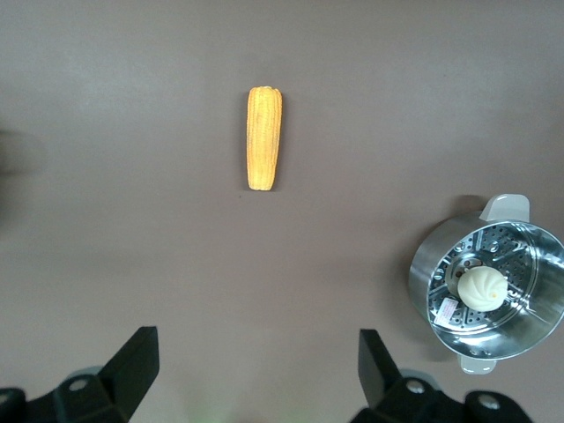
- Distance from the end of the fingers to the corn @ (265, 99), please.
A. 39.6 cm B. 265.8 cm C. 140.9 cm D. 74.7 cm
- A
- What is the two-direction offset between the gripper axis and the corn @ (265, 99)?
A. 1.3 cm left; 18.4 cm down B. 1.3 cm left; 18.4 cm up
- B
